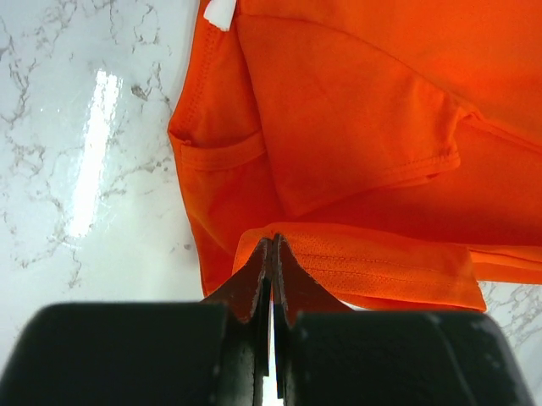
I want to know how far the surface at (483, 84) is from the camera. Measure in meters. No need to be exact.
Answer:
Maybe 0.26 m.
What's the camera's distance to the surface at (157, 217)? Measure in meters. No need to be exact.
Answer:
Around 0.23 m.
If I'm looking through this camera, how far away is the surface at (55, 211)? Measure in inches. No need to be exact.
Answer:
About 8 in from the camera.
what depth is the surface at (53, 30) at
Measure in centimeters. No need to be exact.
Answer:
Depth: 18 cm.
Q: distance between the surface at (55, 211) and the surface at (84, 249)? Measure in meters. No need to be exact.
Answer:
The distance is about 0.03 m.
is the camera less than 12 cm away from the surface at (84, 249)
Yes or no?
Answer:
No.
